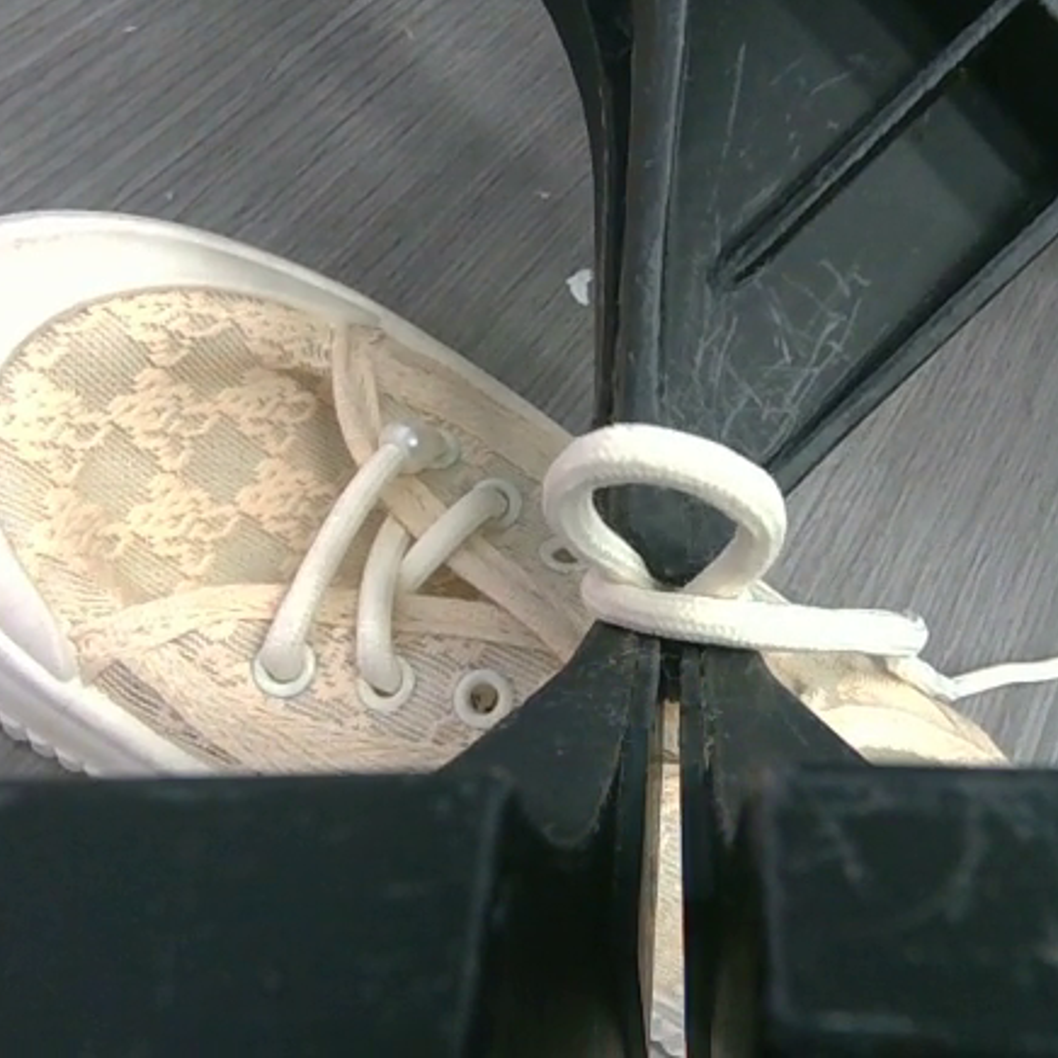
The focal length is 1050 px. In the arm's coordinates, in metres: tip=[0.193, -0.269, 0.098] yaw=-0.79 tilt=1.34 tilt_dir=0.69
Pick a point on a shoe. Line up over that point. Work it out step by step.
Shoe: at (202, 522)
Going straight down, the gripper lands at: (525, 728)
Gap right in the image ~ -0.064 m
Gap up in the image ~ 0.017 m
Image right, in the arm's axes = (cos(yaw), sin(yaw)) = (cos(-0.79), sin(-0.79)) = (0.704, -0.710)
Image up, in the arm's axes = (-sin(yaw), cos(yaw)) = (0.710, 0.704)
Move = gap right * image right + gap up * image up = -0.064 * (0.704, -0.710) + 0.017 * (0.710, 0.704) = (-0.033, 0.057) m
Target = tip + move = (0.193, -0.269) + (-0.033, 0.057) = (0.160, -0.212) m
Length of the move = sqrt((-0.033)**2 + 0.057**2) = 0.066 m
Already lined up (within 0.02 m)? 0.066 >= 0.02, so no
